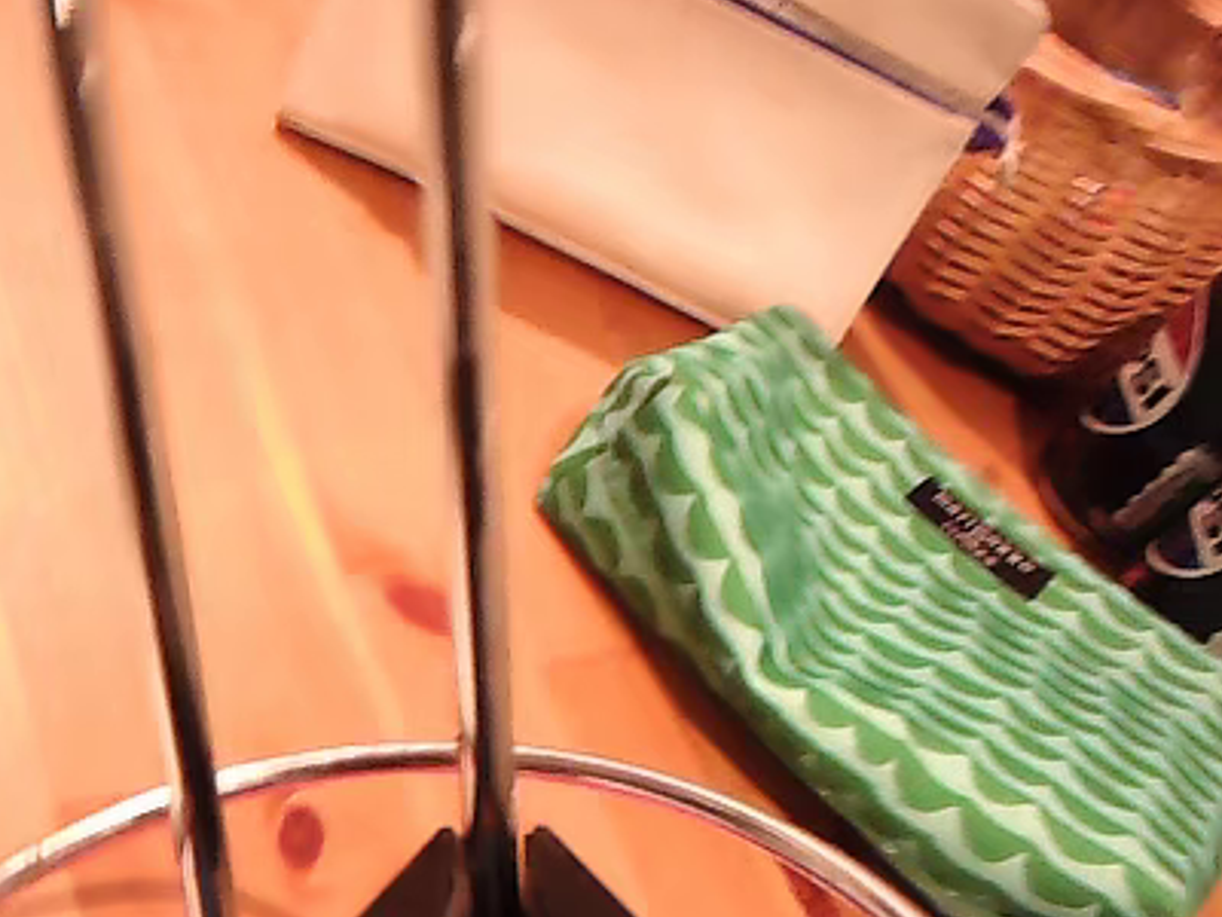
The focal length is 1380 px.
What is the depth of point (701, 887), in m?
0.367
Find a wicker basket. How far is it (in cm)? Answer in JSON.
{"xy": [1174, 145], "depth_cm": 48.0}
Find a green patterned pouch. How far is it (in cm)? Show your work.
Position in the image: (1046, 756)
Edges: (603, 399), (1208, 890)
Apparent size = √((1208 - 603)² + (890 - 399)²) = 779 px
Actual size ≈ 21.0 cm
Depth = focal length · actual size / apparent size = 1380 · 21.0 / 779 = 37.2 cm
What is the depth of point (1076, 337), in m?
0.535
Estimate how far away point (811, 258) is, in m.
0.496
